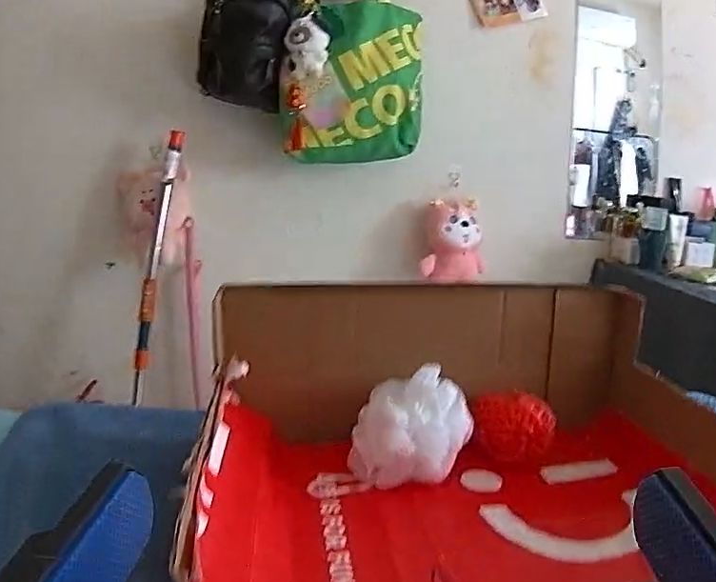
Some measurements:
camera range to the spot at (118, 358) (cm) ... 148.0
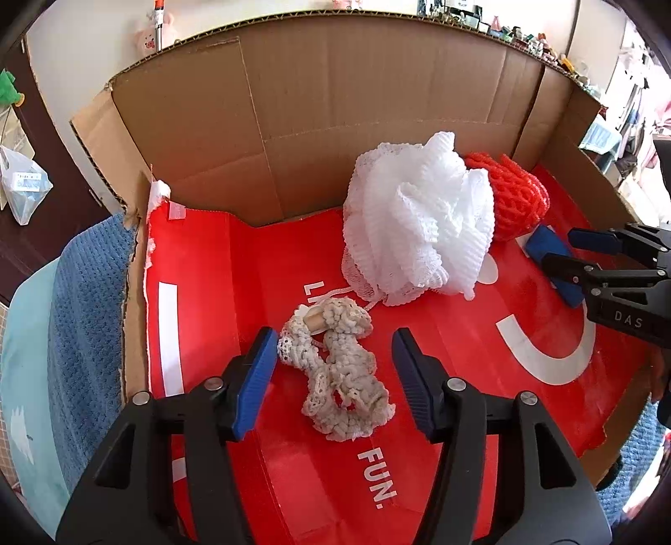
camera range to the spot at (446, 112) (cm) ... 13.6
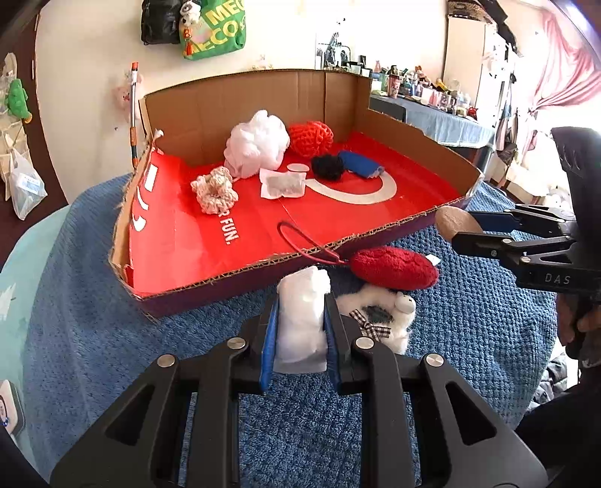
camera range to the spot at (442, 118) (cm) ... 91.6
